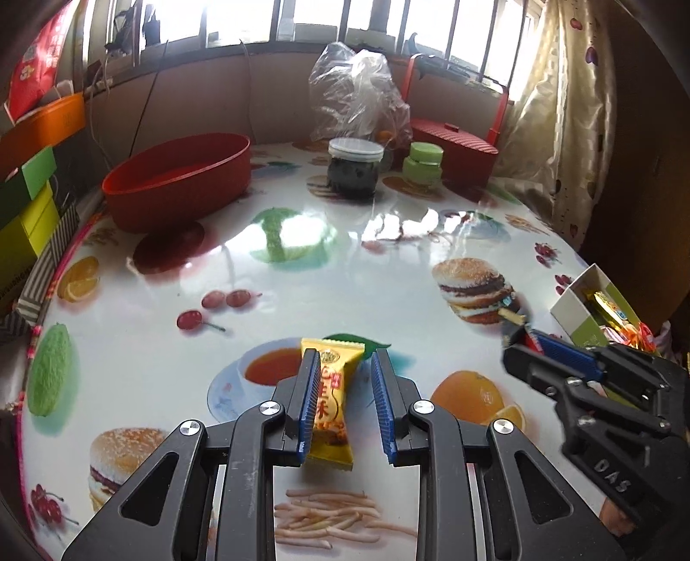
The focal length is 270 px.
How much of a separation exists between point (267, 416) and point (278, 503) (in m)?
0.080

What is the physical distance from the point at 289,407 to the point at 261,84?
0.546 metres

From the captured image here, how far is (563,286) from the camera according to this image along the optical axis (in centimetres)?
25.4

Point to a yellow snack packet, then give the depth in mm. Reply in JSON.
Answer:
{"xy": [330, 410], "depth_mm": 124}

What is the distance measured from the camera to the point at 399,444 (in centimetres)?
6.8

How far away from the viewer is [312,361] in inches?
4.21

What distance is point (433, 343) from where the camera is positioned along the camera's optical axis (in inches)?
7.23

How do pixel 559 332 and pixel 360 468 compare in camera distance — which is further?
pixel 559 332

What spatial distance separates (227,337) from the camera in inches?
6.62

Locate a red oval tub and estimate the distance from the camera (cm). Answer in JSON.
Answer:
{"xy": [181, 181], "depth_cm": 21.4}

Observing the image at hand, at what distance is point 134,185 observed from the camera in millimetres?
289

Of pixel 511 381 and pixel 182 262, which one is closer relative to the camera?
pixel 511 381

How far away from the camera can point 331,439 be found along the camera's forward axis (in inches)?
4.56

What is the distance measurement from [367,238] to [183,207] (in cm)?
19.8

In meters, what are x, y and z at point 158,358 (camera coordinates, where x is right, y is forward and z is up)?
(-0.127, 0.147, -0.047)

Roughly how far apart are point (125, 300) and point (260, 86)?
453 mm

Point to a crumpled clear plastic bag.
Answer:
(358, 95)

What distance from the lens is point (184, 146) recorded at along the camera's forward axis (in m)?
0.329

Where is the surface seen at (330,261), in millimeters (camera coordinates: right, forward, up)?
(-10, 231, 25)

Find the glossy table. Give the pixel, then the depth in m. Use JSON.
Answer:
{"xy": [388, 267], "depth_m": 0.233}

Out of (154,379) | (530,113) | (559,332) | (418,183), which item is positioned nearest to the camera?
(154,379)
